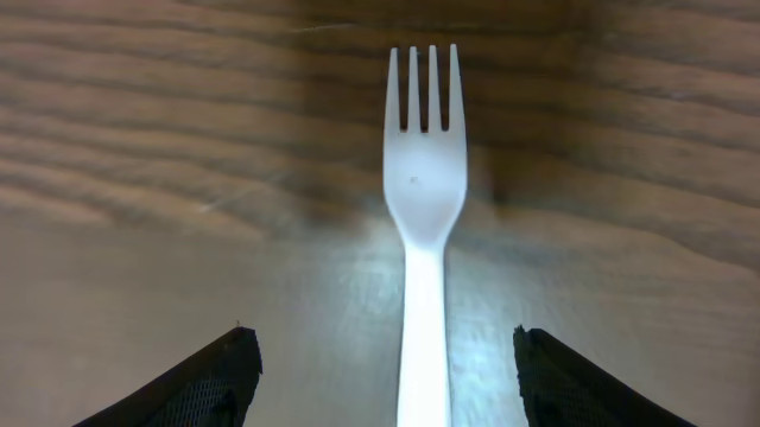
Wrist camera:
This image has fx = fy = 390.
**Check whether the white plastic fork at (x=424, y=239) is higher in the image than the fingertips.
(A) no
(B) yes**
B

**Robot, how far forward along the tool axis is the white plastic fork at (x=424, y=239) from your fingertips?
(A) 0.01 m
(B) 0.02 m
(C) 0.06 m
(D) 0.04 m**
D

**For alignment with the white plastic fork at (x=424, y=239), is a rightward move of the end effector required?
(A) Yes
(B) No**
A

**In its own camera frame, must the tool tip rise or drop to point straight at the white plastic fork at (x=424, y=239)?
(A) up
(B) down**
A

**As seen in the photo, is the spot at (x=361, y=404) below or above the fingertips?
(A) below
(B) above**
A

